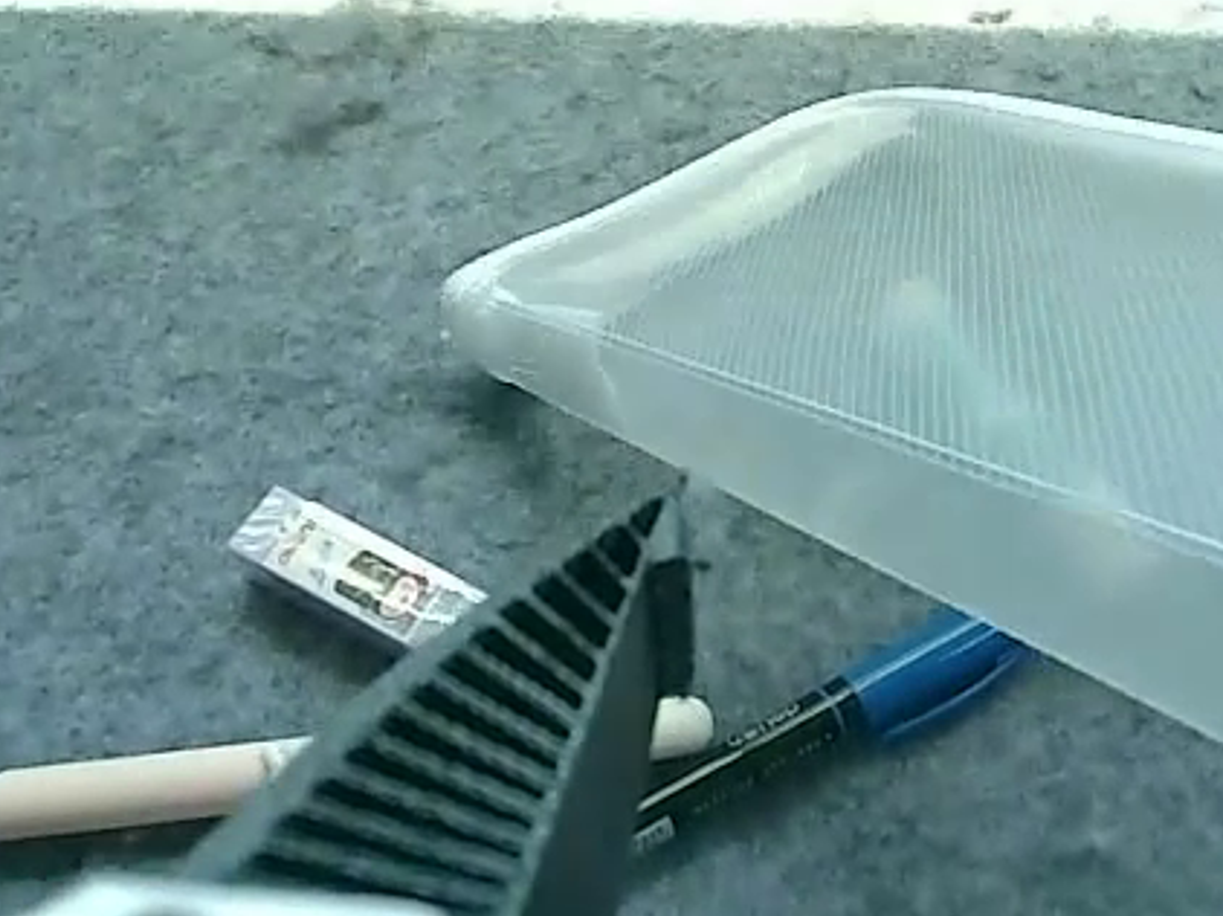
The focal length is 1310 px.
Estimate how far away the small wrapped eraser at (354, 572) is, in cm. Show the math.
True size ≈ 1.7 cm
Opposite edges: (334, 612), (375, 535)
Size in the image = √((375 − 334)² + (612 − 535)²) = 87 px
Depth = focal length × true size / size in the image = 1310 × 1.7 / 87 = 25.6 cm
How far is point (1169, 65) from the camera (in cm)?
37.0
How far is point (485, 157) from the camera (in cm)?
34.7
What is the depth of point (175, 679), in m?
0.266
